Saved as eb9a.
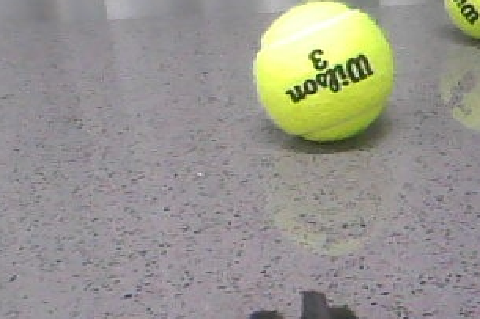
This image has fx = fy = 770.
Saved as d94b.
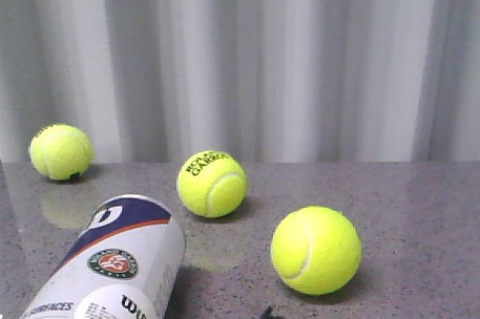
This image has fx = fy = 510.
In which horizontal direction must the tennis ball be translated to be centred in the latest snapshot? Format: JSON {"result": "left"}
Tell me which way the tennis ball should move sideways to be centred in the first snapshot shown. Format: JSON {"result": "left"}
